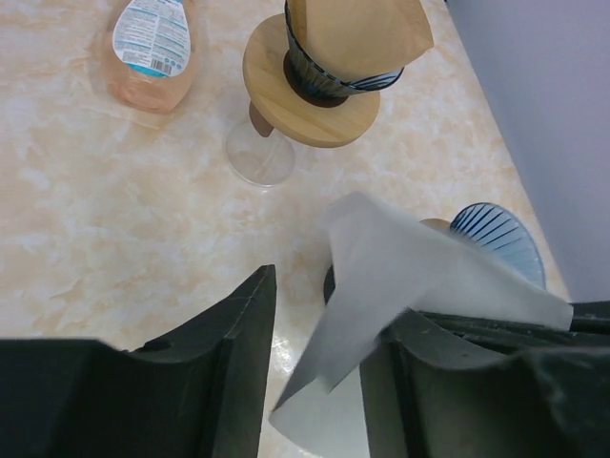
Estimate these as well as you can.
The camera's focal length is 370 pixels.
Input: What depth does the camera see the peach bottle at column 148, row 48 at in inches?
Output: 13.7 inches.
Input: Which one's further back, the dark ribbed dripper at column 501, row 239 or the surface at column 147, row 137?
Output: The surface at column 147, row 137.
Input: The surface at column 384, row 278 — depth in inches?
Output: 5.1 inches.
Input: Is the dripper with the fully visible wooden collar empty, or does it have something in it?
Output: It has brown paper in it.
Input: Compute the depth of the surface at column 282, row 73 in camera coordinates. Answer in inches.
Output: 11.3 inches.
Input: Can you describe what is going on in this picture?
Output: A black gripper is holding a thin white sheet-like item above a beige, marble-patterned surface. A bottle of peach-coloured liquid and a ribbed dripper with a wooden collar and brown paper inside are further back. Another ribbed dripper is partly hidden behind the white item.
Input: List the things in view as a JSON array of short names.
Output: ["bottle of peach-coloured liquid", "dripper with wooden collar", "brown paper filter", "partly hidden ribbed dripper", "thin white sheet-like item", "black gripper", "beige marble-patterned surface"]
